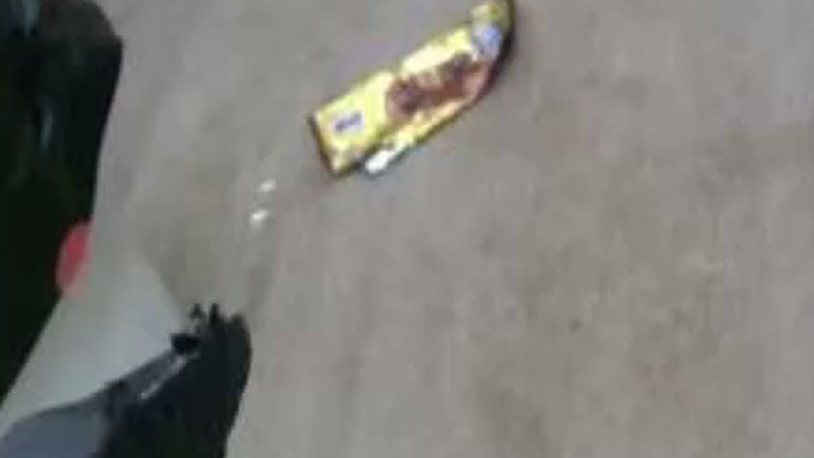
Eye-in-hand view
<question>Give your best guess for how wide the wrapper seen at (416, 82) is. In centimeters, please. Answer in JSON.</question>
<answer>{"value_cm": 6.6}</answer>
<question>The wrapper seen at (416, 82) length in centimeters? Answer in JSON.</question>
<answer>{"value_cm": 18.7}</answer>
